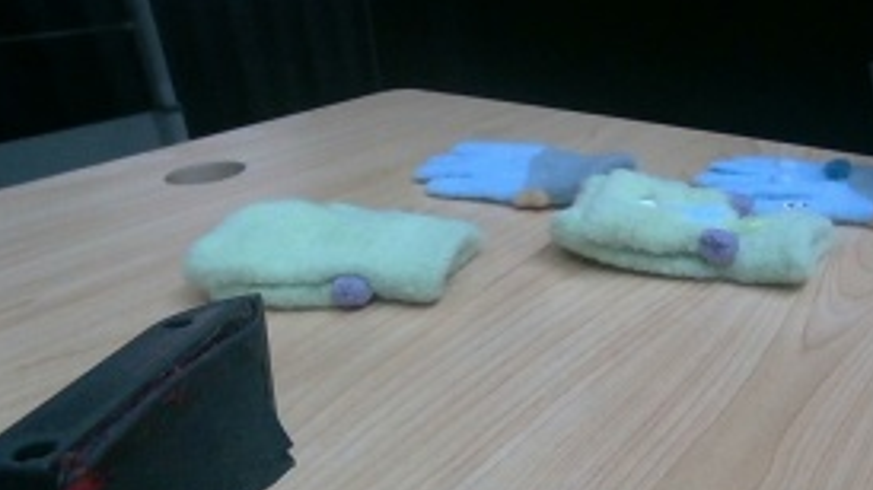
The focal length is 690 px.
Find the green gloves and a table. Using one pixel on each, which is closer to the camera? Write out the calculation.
Green gloves: at (329, 256), depth ≈ 28.2 cm
Table: at (632, 447), depth ≈ 20.2 cm
Depths: 20.2 < 28.2
Answer: table
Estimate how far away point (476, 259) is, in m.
0.320
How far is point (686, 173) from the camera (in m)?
0.416
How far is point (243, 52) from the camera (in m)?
1.940
